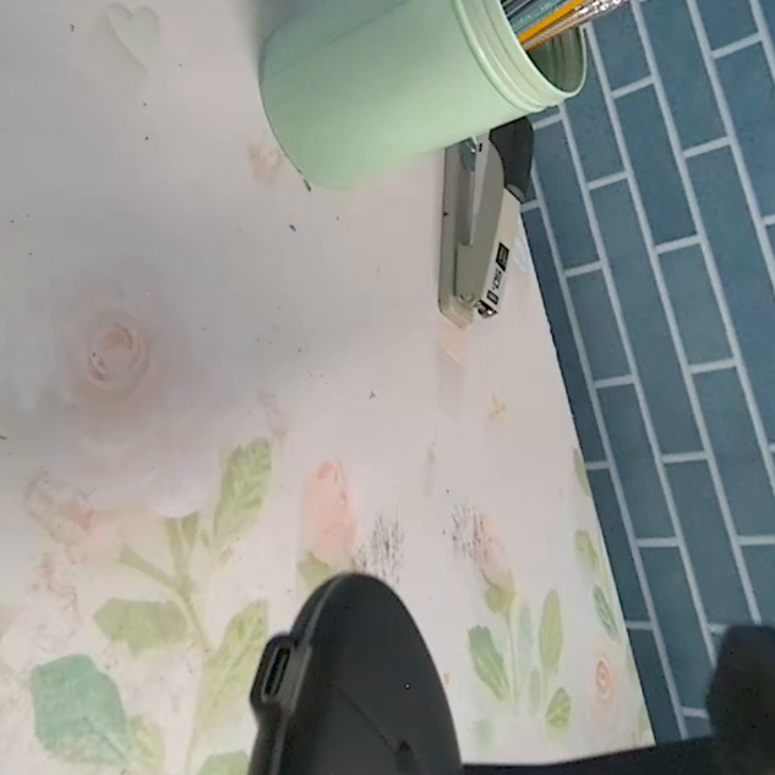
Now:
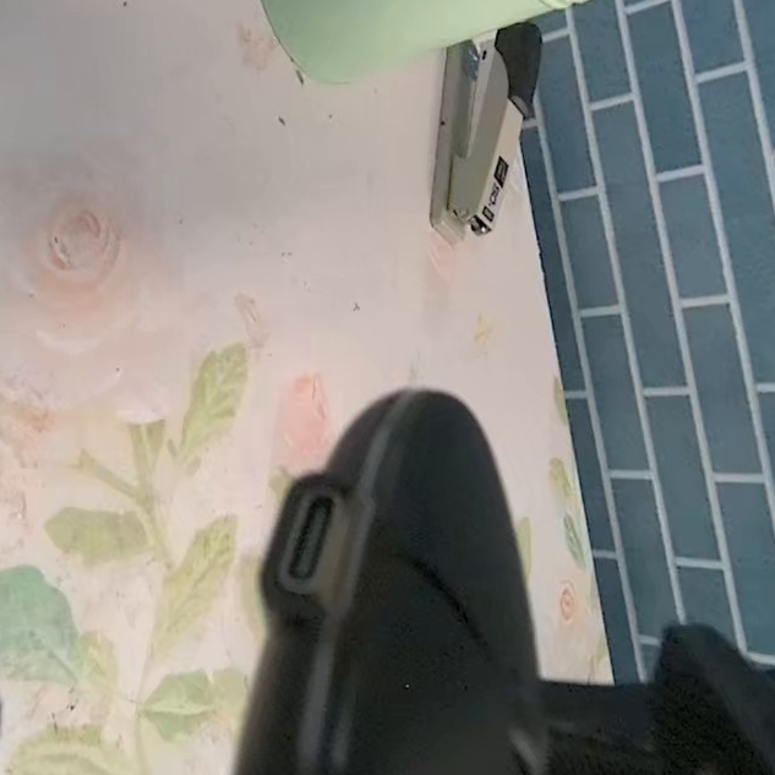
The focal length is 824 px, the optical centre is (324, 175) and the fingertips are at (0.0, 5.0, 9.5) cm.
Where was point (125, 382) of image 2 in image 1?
[160, 480]
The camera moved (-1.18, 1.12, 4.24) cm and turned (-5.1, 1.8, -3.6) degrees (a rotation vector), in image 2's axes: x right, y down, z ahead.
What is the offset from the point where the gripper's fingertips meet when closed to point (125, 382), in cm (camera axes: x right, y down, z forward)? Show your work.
Match in image 1: (160, 480)
Lens distortion: small
Corrected for the turn = (160, 480) rotated by (5.1, -1.8, 3.6) degrees = (122, 390)
Disparity in y = 390 - 382 = 8 px, too small to triangulate
Depth by eye ~ 33.1 cm
Right of the camera ~ -8.0 cm
Down from the camera ~ 7.7 cm
From the fingertips = (right, down, depth) - fingertips = (-8.0, 7.7, 33.1) - (0.0, 5.0, 9.5) = (-8.0, 2.7, 23.6) cm
Is that point where the fingertips would close? no
